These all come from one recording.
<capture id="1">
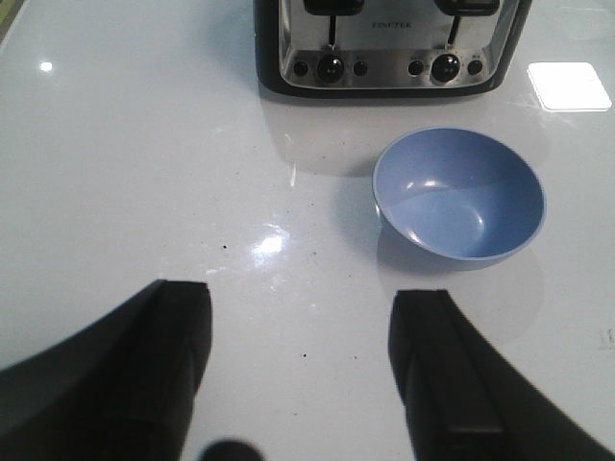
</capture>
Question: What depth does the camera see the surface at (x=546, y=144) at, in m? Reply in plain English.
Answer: The surface at (x=546, y=144) appears at a camera distance of 0.482 meters.

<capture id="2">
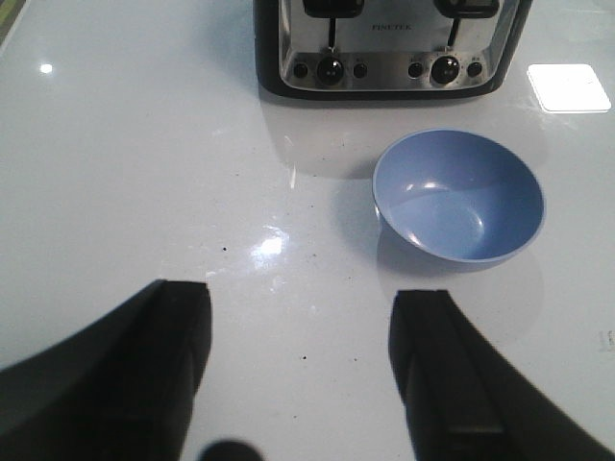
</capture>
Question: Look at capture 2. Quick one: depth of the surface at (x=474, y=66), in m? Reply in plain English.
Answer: The surface at (x=474, y=66) has a depth from the camera of 0.477 meters.

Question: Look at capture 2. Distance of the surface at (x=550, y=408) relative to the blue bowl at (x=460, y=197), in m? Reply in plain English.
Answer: The 3D distance between the blue bowl at (x=460, y=197) and the surface at (x=550, y=408) comes to 0.375 meters.

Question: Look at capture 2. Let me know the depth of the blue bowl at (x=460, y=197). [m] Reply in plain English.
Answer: The camera sees the blue bowl at (x=460, y=197) at a depth of 0.433 meters.

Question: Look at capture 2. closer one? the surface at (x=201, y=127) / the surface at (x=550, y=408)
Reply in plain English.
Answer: Comparing the surface at (x=201, y=127) with the surface at (x=550, y=408), the nearer to the camera is the surface at (x=550, y=408).

